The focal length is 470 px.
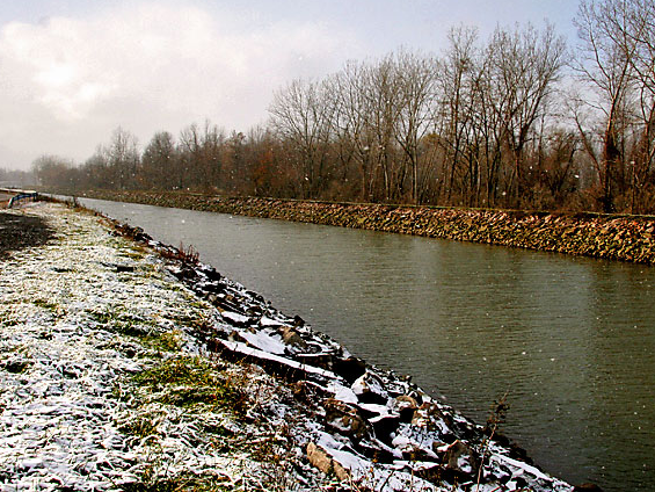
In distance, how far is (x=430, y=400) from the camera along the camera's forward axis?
5332mm

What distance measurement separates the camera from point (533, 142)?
35.3 m

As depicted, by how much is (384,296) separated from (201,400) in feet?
25.8

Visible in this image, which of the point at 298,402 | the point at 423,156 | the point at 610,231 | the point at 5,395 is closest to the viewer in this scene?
the point at 5,395

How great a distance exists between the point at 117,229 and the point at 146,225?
11758 mm

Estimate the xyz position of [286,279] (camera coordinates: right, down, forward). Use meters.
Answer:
(-1.12, 0.91, 12.97)

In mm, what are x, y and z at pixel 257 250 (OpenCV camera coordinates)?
(-2783, 160, 18848)

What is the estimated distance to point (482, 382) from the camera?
20.4 ft

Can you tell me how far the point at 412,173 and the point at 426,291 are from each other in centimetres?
3394

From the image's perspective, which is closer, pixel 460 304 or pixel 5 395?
pixel 5 395

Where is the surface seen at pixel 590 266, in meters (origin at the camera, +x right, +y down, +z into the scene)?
(9.01, 0.69, 16.12)

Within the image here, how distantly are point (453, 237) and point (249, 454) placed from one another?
76.8ft

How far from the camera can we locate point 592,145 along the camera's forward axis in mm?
29980

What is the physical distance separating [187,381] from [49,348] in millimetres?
1292

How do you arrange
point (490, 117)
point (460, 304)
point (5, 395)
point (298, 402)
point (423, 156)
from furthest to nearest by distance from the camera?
point (423, 156) → point (490, 117) → point (460, 304) → point (298, 402) → point (5, 395)

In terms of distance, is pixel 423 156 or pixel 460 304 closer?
pixel 460 304

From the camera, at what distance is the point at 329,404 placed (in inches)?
160

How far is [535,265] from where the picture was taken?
1625 centimetres

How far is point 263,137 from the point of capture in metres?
64.7

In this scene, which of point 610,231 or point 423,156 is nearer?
point 610,231

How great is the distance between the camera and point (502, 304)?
10362 mm

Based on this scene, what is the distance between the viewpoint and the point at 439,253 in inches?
746

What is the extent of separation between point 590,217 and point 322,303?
14927mm
